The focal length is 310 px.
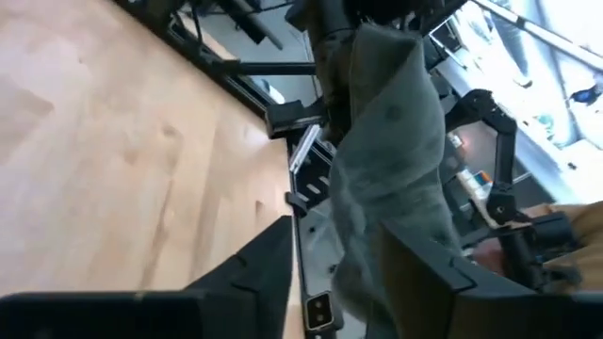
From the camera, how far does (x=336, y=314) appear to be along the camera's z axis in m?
0.40

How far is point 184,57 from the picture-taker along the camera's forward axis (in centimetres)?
58.8

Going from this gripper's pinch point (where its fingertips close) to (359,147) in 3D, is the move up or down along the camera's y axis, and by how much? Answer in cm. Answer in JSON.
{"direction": "up", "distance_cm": 3.3}

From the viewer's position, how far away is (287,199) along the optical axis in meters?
0.58

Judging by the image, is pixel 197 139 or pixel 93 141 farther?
pixel 197 139

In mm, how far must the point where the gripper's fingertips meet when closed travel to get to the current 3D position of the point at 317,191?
756

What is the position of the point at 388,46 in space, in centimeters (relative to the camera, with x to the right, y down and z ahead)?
(4.8, -7.2, 17.2)

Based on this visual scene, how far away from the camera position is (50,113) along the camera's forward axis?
0.31 metres

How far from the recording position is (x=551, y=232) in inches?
22.90

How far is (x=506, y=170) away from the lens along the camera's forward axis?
2.111ft

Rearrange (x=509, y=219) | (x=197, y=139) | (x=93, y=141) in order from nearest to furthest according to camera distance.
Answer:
1. (x=93, y=141)
2. (x=197, y=139)
3. (x=509, y=219)

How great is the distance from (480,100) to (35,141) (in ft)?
2.72

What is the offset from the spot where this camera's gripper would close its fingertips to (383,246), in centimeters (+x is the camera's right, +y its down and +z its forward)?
(1.5, 0.4, -1.5)

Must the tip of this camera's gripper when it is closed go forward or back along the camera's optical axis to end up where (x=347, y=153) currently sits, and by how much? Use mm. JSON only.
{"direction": "forward", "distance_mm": 65}

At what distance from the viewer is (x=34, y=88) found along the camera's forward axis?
1.036 feet

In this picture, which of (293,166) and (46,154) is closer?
(46,154)

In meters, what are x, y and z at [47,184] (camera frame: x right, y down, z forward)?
(-0.232, 0.010, 0.272)

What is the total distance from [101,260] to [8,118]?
6.25 inches

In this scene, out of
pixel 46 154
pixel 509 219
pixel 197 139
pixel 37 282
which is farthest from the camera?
pixel 509 219

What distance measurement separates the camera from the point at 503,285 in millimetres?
59

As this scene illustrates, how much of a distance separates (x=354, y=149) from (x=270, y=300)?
0.388 feet

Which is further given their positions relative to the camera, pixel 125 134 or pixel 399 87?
pixel 125 134

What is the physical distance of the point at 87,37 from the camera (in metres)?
0.42

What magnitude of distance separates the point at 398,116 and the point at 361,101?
0.087ft

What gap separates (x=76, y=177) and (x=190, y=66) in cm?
36.0

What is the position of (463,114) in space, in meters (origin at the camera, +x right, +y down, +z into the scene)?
(0.394, -0.145, 0.751)

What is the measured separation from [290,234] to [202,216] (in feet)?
1.09
